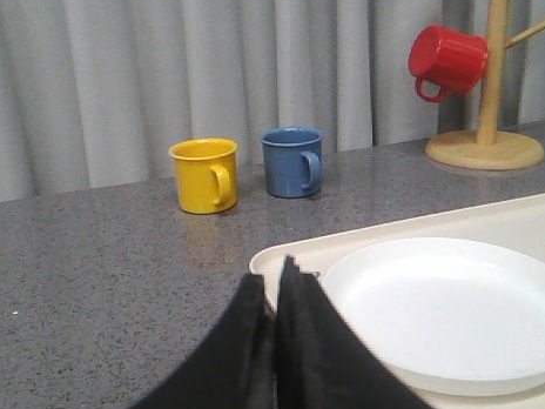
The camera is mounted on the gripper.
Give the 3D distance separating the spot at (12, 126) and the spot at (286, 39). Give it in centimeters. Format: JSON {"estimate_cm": 35.9}
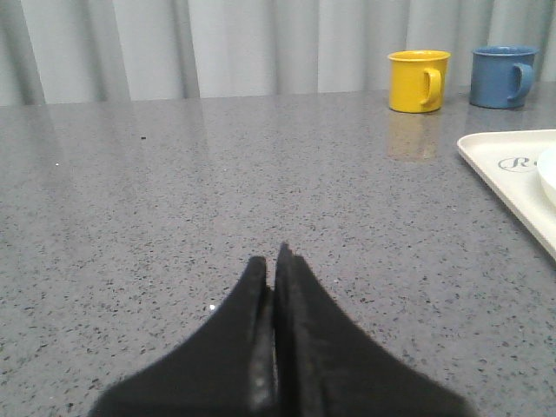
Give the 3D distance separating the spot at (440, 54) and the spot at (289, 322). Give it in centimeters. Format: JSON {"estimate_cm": 56.2}
